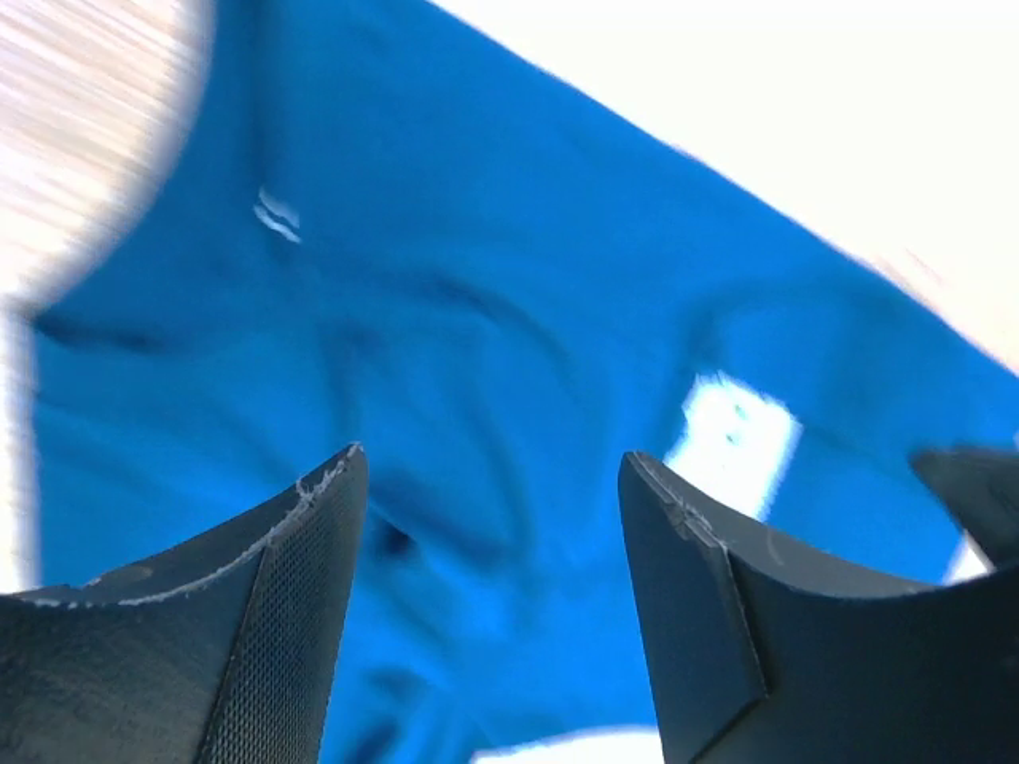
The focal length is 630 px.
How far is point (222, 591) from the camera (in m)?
0.07
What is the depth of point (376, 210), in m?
0.24
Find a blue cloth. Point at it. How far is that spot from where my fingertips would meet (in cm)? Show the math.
Where the fingertips would meet: at (496, 462), depth ≈ 14.9 cm
Blue cloth: at (515, 279), depth ≈ 27.1 cm
Ahead = object depth − fingertip depth = 27.1 − 14.9 = 12.2 cm
Right of the fingertips ≈ 0.5 cm
Down from the fingertips ≈ -6.4 cm
Distance = √(ahead² + right² + down²) = √(12.2² + 0.5² + (-6.4)²) = 13.8 cm
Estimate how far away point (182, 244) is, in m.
0.21
